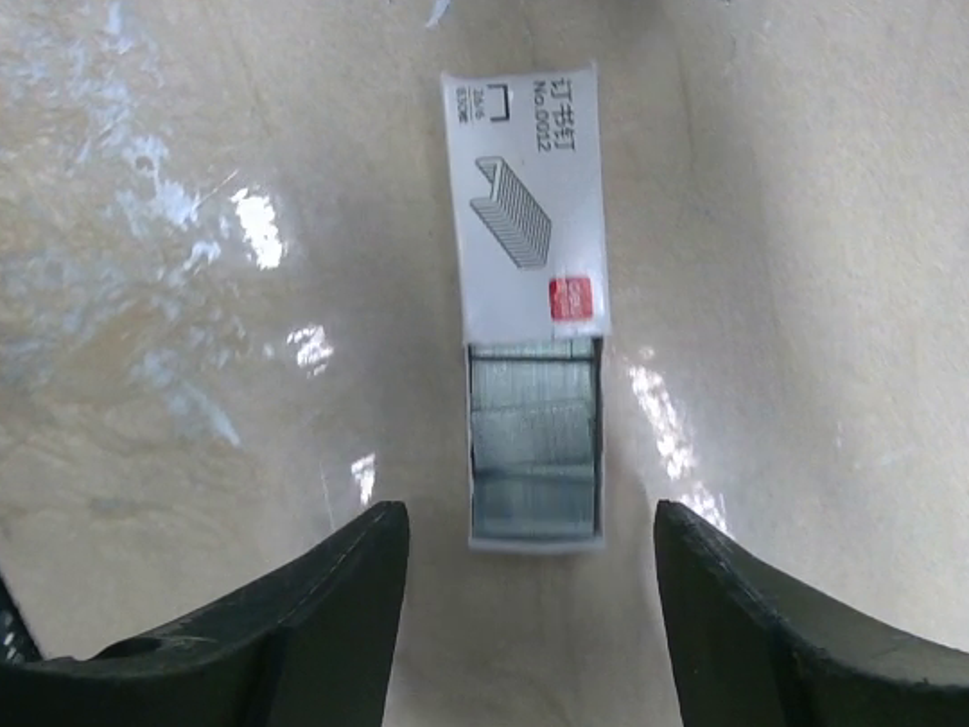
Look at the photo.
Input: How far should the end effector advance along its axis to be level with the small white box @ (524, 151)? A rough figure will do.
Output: The forward distance from the fingertips along the tool axis to the small white box @ (524, 151) is 7 cm.
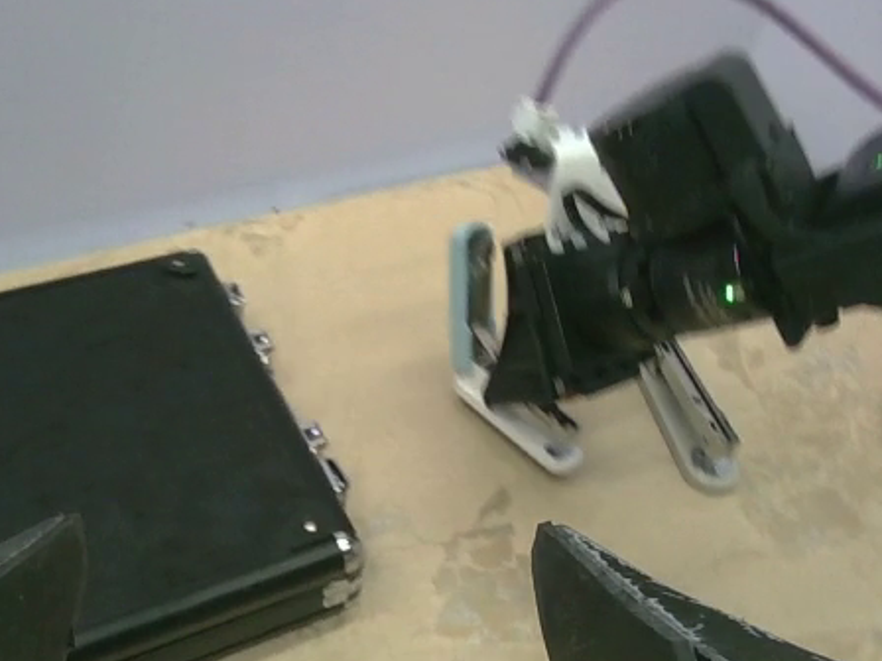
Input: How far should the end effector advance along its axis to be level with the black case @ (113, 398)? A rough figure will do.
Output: The forward distance from the fingertips along the tool axis to the black case is 24 cm.
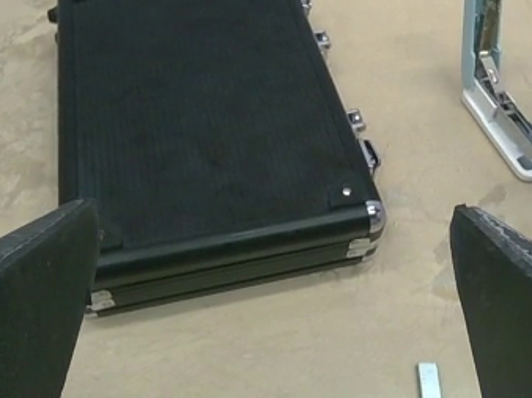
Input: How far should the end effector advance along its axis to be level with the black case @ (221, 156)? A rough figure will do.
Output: The forward distance from the fingertips along the tool axis to the black case is 18 cm.
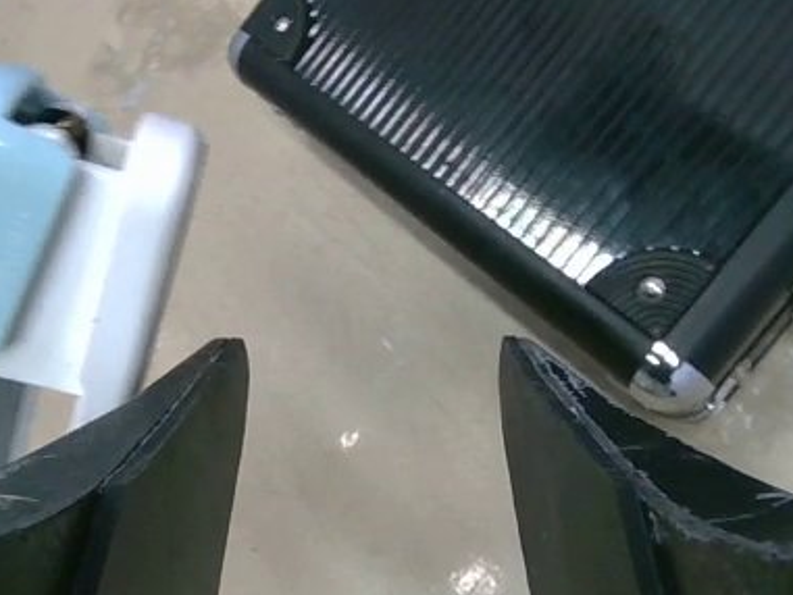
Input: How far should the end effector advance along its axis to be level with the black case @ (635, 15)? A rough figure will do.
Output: The forward distance from the fingertips along the tool axis to the black case is 12 cm.
